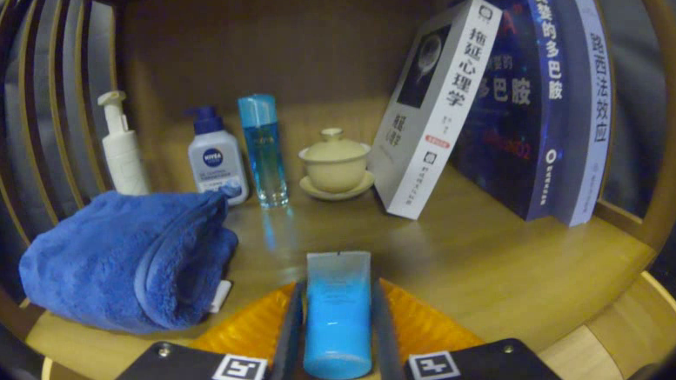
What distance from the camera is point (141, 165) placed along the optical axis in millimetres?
278

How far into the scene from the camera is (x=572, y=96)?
165mm

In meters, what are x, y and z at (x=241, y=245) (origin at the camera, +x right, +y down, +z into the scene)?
(-0.078, 0.052, 0.219)

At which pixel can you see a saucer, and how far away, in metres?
[349,194], 0.289 metres

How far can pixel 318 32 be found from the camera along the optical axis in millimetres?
315

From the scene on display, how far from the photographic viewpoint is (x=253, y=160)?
28.5 centimetres

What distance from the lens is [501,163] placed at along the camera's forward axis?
0.847ft

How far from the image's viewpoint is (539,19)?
0.15m

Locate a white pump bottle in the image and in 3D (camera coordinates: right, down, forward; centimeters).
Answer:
[121, 150], at (-24.0, -4.7, 24.6)

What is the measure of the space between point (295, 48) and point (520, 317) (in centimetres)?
38.4

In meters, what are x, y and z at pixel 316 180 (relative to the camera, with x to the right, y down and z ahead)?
(-0.022, -0.011, 0.290)

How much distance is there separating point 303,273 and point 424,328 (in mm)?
105

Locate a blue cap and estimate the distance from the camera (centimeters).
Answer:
(206, 123), 27.6 centimeters

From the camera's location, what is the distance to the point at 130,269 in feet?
0.34

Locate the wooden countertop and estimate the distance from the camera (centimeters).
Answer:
[489,262], 16.8 centimeters

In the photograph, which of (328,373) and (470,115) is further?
(470,115)

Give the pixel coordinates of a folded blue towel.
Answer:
(132, 261)

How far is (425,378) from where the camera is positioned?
56 millimetres

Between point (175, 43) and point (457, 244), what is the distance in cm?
42.0

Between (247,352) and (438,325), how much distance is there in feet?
0.23

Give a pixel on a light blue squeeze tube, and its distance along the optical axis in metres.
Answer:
[338, 314], 0.112 metres

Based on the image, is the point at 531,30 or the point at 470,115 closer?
the point at 531,30

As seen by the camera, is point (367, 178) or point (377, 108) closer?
point (367, 178)
